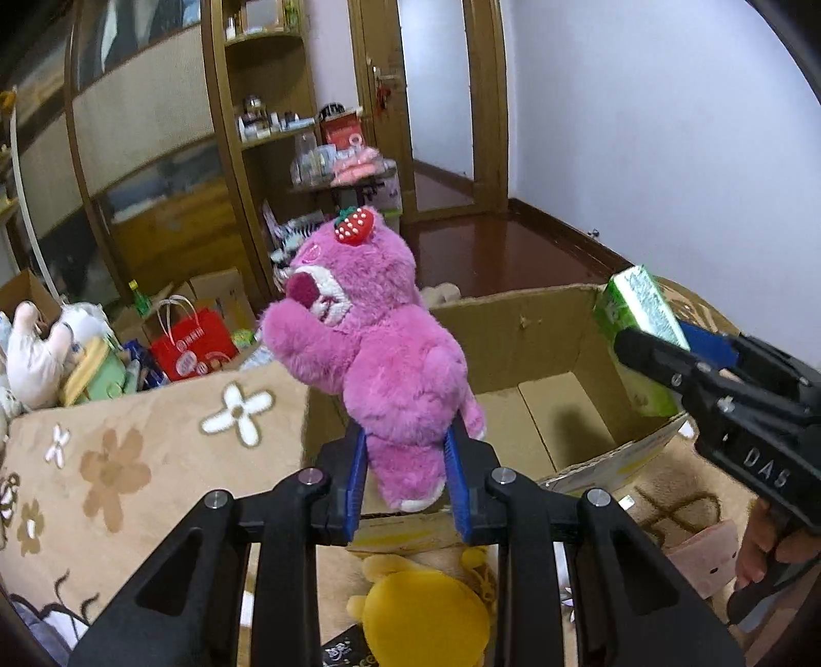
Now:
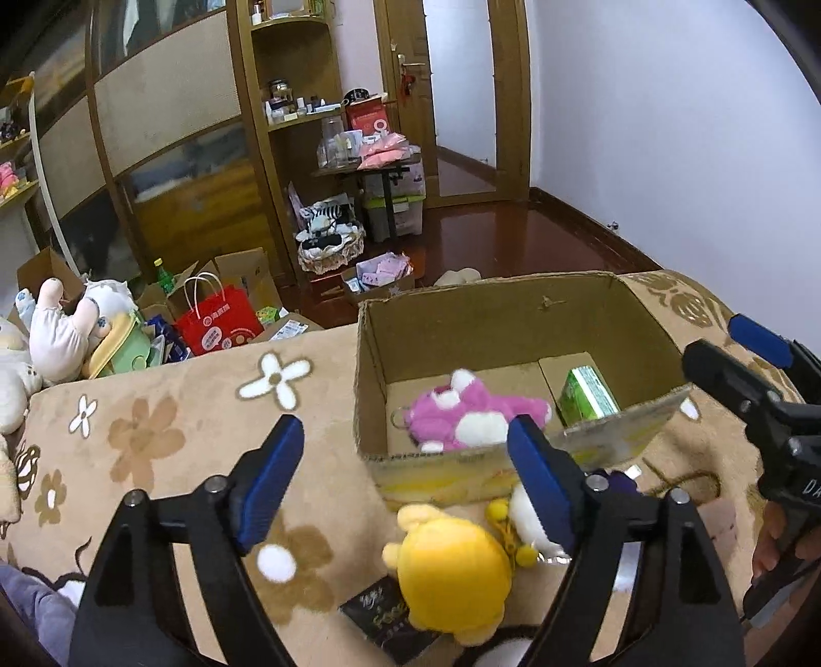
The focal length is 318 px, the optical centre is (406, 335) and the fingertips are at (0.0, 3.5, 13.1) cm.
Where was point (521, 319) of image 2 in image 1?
[497, 341]
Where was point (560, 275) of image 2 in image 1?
[538, 291]
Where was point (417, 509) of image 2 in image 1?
[383, 558]
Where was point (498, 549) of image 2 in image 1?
[473, 598]
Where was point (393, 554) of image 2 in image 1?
[358, 606]
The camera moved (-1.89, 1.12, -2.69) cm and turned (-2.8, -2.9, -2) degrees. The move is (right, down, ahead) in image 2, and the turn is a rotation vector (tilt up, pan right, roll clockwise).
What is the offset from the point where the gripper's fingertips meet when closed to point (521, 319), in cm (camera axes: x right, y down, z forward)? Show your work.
In image 1: (497, 341)
Lens distortion: too large to triangulate
Depth ≈ 28.2 cm
Right of the camera ≈ 10.8 cm
Down from the camera ≈ -1.5 cm
From the fingertips = (right, down, depth) − fingertips = (10.8, -1.5, 28.2) − (0.0, 3.5, 13.1) = (10.8, -5.0, 15.1) cm
Would the fingertips close on that exact spot? no
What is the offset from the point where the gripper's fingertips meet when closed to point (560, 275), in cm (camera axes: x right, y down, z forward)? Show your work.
In image 1: (538, 291)
Lens distortion: too large to triangulate
Depth ≈ 25.5 cm
Right of the camera ≈ 13.7 cm
Down from the camera ≈ -5.3 cm
From the fingertips = (right, down, depth) − fingertips = (13.7, -5.3, 25.5) − (0.0, 3.5, 13.1) = (13.7, -8.8, 12.4) cm
Would the fingertips close on that exact spot? no
